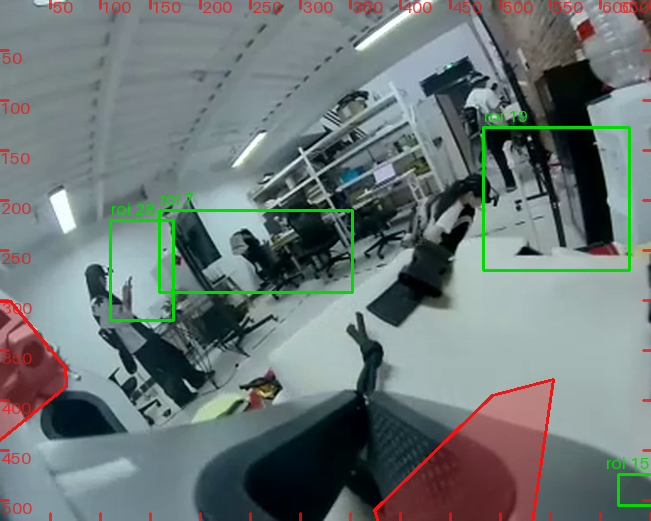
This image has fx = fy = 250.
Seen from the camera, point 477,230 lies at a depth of 2.21 m.
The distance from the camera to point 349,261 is 3.75 m.
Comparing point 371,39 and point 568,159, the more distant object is point 371,39.
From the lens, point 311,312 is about 2.78 m away.
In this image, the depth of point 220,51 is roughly 2.25 m.
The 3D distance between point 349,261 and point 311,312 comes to 1.23 m.
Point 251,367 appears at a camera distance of 2.34 m.
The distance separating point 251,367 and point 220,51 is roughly 3.27 m.
